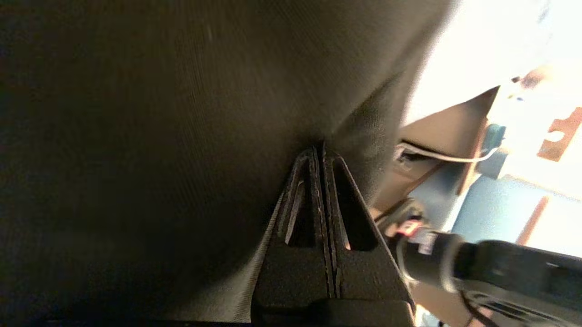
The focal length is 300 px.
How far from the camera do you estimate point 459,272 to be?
363mm

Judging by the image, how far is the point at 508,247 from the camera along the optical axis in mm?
340

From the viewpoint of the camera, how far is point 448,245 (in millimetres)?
384

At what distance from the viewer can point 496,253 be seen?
1.127 ft

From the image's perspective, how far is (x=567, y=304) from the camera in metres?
0.287

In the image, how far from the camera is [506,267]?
1.081 ft

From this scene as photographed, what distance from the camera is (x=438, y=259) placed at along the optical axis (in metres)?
0.384

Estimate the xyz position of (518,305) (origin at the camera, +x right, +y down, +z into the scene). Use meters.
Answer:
(0.241, 0.147, 0.313)

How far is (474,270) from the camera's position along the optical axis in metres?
0.349

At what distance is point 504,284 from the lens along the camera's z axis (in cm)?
32.1
